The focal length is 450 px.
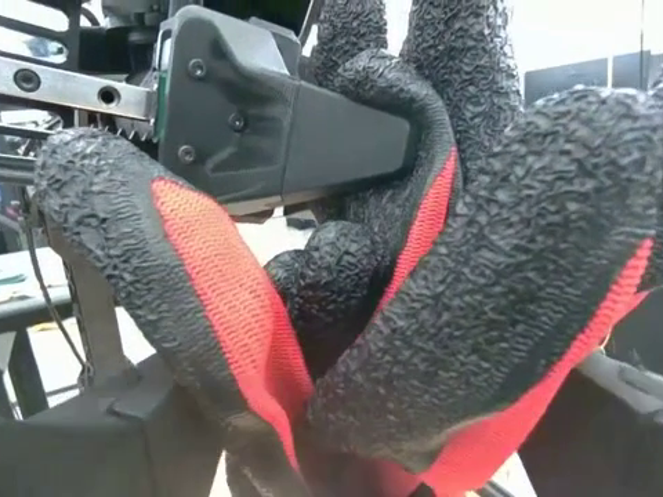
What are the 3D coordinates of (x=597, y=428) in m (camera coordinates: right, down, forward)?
(0.041, 0.028, 0.068)

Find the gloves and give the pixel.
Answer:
(439, 262)

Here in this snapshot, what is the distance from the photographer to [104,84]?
13.1 cm

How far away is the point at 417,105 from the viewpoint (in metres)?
0.10

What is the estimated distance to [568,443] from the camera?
7.5cm

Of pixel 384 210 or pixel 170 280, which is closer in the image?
pixel 170 280

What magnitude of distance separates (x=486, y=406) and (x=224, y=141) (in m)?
0.10

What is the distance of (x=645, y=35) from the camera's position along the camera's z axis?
1.99 metres

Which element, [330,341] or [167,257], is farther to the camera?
[330,341]

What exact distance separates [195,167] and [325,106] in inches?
1.81

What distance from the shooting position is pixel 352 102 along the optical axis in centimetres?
10.5

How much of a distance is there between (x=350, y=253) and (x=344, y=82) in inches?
1.71

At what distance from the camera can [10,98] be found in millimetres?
121

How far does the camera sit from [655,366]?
6.998ft

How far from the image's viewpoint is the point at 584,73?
219.7 centimetres

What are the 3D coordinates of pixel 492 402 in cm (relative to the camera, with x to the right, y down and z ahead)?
(2.3, 2.2, 6.4)

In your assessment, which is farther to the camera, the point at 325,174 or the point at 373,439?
the point at 325,174
